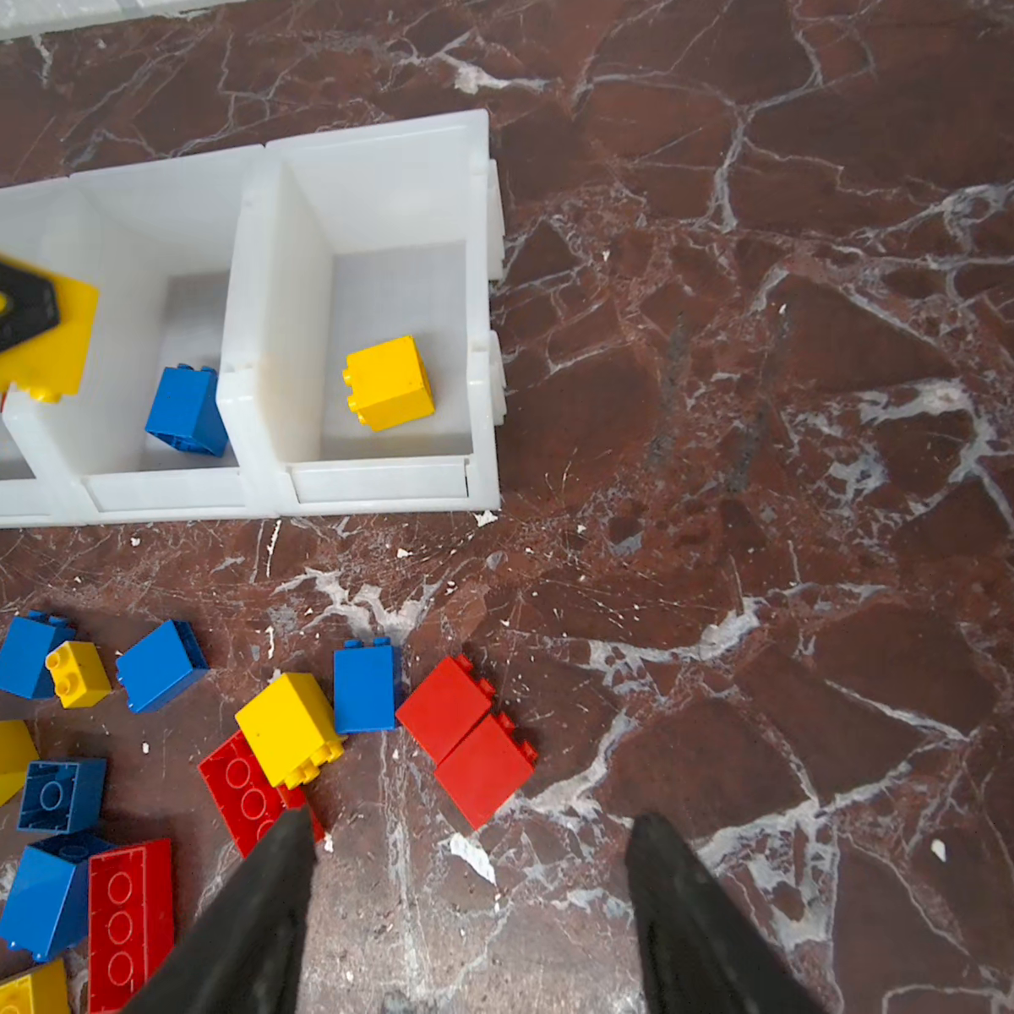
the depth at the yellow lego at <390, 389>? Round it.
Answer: Maybe 31 cm.
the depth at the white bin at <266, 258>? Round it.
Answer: Maybe 29 cm.
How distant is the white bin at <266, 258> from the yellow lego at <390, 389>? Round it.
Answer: Approximately 9 cm.
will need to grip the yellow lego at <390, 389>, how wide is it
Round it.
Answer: That'd be about 4 cm.
